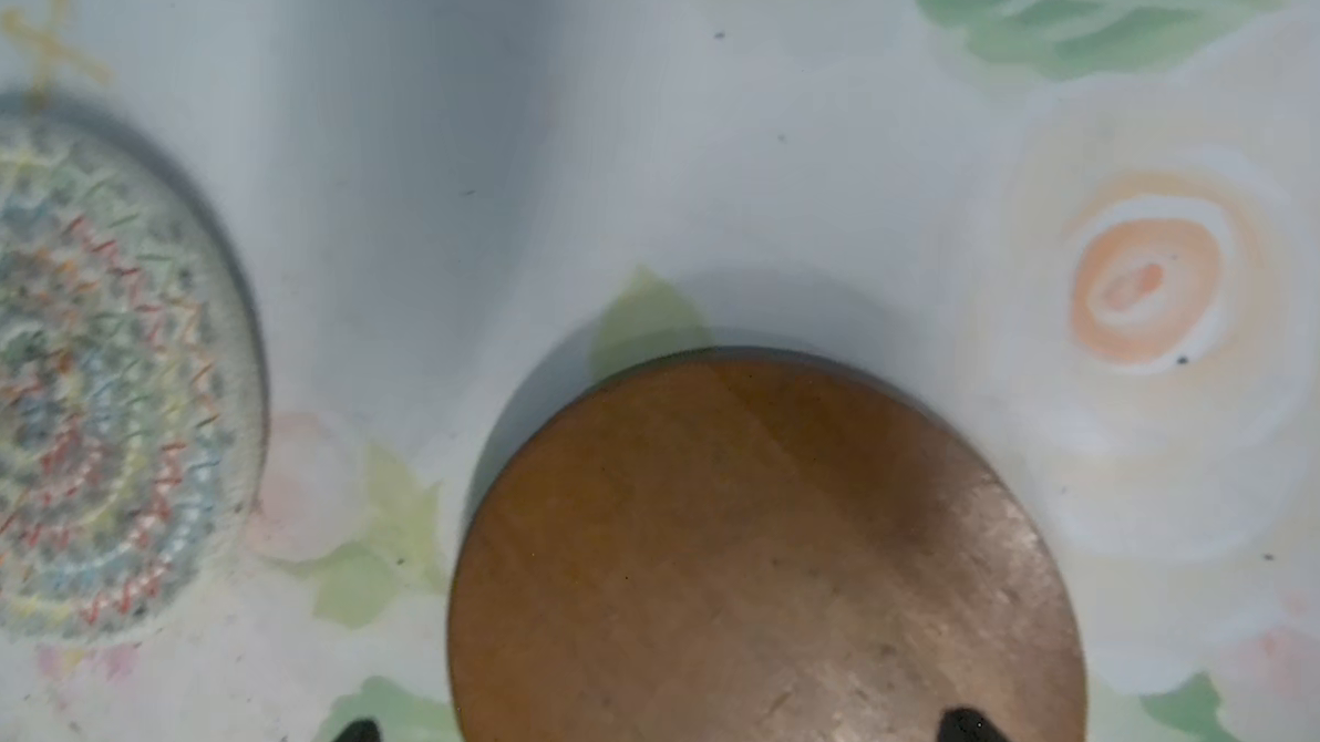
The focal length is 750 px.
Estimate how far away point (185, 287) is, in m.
0.143
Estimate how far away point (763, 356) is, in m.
0.122
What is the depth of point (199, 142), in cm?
14.6
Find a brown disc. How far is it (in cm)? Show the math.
Pixel: (758, 575)
Opposite edges: (450, 657), (1079, 657)
Apparent size = 1079 - 450 = 629 px
Actual size ≈ 10.7 cm
Depth = focal length × actual size / apparent size = 750 × 10.7 / 629 = 12.8 cm
